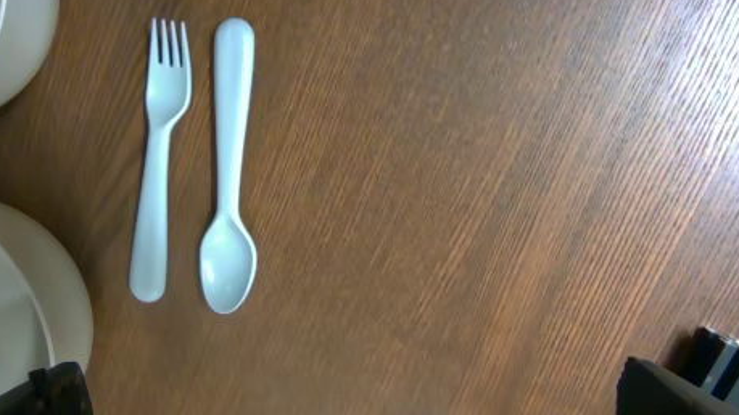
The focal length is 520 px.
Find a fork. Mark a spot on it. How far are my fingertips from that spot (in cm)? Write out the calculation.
Where the fingertips would meet: pixel (338, 392), depth: about 9.5 cm
Fork: pixel (168, 95), depth: about 28.9 cm
Ahead = object depth - fingertip depth = 28.9 - 9.5 = 19.4 cm
Right of the fingertips: about -9.5 cm
Down from the fingertips: about -9.3 cm
Distance = sqrt(ahead^2 + right^2 + down^2) = sqrt(19.4^2 + (-9.5)^2 + (-9.3)^2) = 23.5 cm
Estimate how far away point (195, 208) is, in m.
0.302
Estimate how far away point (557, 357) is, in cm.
28.8
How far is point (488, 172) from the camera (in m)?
0.278
